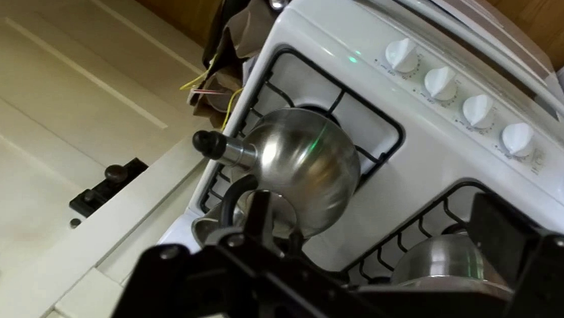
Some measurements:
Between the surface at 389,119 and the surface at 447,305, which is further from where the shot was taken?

I think the surface at 389,119.

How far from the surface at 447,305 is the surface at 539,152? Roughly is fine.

Just about 0.6 m.

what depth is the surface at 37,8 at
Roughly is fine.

The camera is 1.4 m from the surface at 37,8.

